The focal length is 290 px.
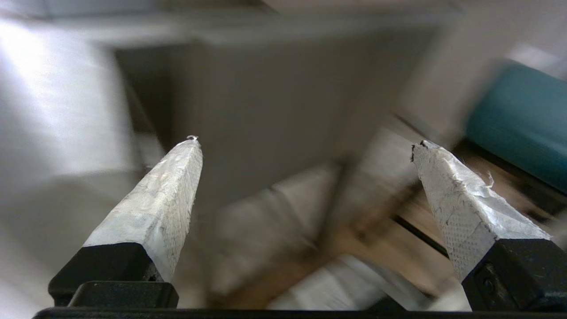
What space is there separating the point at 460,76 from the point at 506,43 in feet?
0.640

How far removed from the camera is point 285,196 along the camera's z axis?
111.8 centimetres

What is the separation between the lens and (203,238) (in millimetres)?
424

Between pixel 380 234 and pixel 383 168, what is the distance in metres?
0.370

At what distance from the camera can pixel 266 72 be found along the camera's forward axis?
24.8cm

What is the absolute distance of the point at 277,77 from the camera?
0.260m

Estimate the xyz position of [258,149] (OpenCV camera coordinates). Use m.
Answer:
(-0.029, -0.017, 0.326)

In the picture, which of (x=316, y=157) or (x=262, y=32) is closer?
(x=262, y=32)

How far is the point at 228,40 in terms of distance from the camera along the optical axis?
0.691 feet

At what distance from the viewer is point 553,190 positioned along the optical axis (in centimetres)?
56.8

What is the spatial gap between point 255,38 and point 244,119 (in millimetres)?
79

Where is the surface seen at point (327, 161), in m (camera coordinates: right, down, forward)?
(0.071, -0.004, 0.469)

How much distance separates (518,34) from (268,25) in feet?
4.105

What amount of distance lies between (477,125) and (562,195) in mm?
208

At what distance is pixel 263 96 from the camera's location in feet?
0.880

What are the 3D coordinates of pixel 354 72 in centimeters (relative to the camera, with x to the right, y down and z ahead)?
(8.0, -10.3, 32.4)

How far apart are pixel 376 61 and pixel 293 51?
13.3 centimetres

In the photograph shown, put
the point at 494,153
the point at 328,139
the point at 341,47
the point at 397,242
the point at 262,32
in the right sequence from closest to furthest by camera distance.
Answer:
the point at 262,32 < the point at 341,47 < the point at 328,139 < the point at 494,153 < the point at 397,242

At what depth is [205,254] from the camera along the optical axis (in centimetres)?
45.3

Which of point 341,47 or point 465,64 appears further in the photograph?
point 465,64

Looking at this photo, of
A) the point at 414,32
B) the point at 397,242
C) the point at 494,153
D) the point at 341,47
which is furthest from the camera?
the point at 397,242

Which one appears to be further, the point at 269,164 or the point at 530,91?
the point at 530,91

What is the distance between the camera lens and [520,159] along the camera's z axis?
571 millimetres
